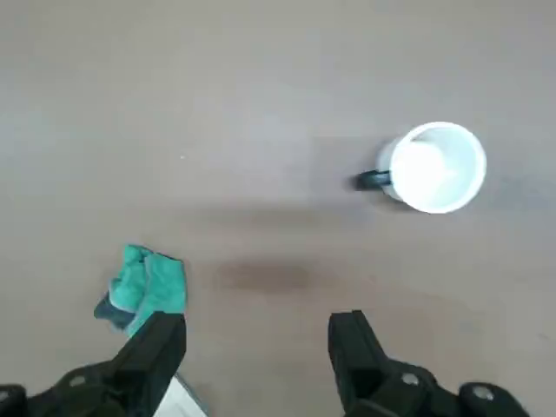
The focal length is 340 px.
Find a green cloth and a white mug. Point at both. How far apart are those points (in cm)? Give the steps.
Green cloth: pixel (142, 287), depth ≈ 43.9 cm
White mug: pixel (436, 168), depth ≈ 40.8 cm
Gap in the image plane ≈ 40.1 cm
Depth gap = 43.9 − 40.8 = 3.1 cm
Distance = √(gap in the image plane² + depth gap²) = √(40.1² + 3.1²) = 40.2 cm
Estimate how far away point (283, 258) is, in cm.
46.1
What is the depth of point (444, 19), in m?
0.420
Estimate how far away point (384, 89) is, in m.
0.432
